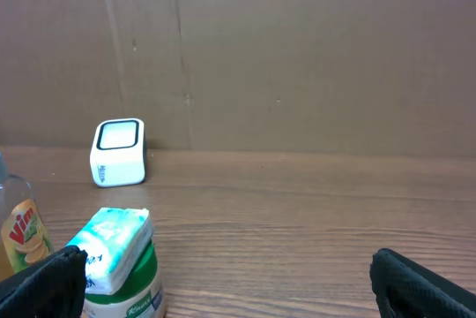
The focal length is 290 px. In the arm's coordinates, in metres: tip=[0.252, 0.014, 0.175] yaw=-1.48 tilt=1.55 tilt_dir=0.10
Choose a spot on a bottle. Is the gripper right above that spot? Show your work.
Bottle: pixel (2, 221)
Going straight down, the gripper lands: below the image
Gap right in the image ≈ -0.211 m
Gap up in the image ≈ 0.131 m
Image right, in the arm's axes = (cos(yaw), sin(yaw)) = (cos(-1.48), sin(-1.48)) = (0.091, -0.996)
Image up, in the arm's axes = (-sin(yaw), cos(yaw)) = (0.996, 0.091)
Move = gap right * image right + gap up * image up = -0.211 * (0.091, -0.996) + 0.131 * (0.996, 0.091) = (0.111, 0.222) m
New position = tip + move = (0.252, 0.014) + (0.111, 0.222) = (0.363, 0.236) m
Length of the move = sqrt(0.111^2 + 0.222^2) = 0.248 m
Lined up (within 0.02 m)? 0.248 >= 0.02, so no
